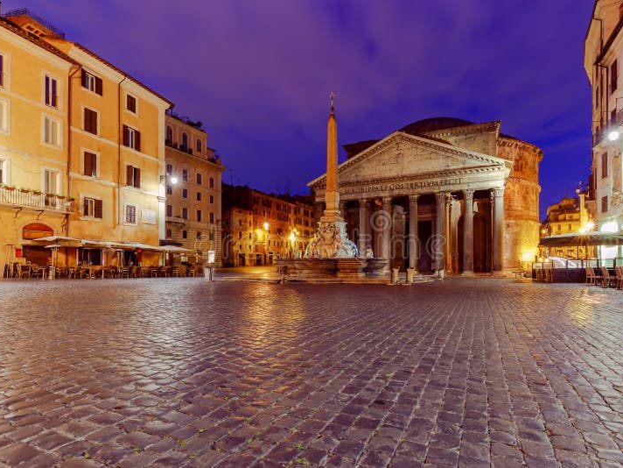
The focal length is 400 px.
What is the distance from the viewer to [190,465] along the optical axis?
89.7 inches

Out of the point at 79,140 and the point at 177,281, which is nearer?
the point at 177,281

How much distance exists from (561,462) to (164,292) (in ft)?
45.4

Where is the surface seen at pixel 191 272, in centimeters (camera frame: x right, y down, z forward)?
(-891, 283, 2988)

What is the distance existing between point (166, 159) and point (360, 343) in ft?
133

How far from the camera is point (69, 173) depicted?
84.1ft

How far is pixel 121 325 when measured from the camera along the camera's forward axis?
22.7ft

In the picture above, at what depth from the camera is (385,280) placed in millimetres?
19065

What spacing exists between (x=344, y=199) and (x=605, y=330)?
3512 cm

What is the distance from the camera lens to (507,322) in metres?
7.40

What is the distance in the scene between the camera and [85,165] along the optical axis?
2671 centimetres

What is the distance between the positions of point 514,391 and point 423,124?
163 feet

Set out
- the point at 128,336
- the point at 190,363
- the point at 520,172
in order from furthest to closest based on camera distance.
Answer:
the point at 520,172
the point at 128,336
the point at 190,363

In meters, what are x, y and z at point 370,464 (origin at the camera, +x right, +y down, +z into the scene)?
(0.34, 1.33, 2.28)

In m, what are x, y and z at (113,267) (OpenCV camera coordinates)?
(-12.49, 2.13, 25.59)

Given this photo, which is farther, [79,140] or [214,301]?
[79,140]

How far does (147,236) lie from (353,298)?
2391cm

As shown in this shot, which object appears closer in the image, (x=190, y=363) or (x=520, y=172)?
(x=190, y=363)

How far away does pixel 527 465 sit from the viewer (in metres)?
2.24

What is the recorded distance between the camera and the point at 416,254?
3808 cm

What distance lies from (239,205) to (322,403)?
203 feet

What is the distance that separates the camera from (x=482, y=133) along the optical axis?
133ft

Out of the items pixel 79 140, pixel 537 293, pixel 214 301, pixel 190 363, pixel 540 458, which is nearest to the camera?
pixel 540 458
